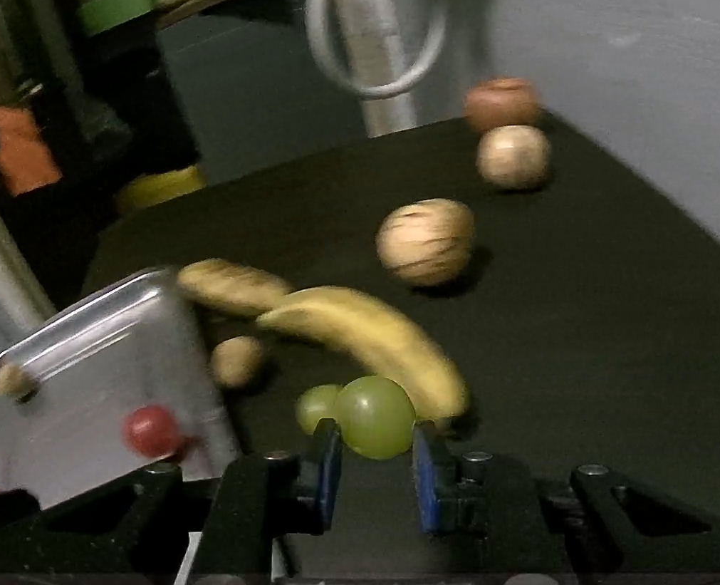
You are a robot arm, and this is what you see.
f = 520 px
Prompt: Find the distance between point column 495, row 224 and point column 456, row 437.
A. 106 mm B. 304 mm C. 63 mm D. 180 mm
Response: D

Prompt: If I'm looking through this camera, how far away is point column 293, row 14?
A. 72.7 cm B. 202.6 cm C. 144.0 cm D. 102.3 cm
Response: D

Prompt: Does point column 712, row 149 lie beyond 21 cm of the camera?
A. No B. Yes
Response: B

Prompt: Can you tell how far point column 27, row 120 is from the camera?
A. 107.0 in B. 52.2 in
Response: B

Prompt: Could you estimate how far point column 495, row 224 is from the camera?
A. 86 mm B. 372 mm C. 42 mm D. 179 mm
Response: B

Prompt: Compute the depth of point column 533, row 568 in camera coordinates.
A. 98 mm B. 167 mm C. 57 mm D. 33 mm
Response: C

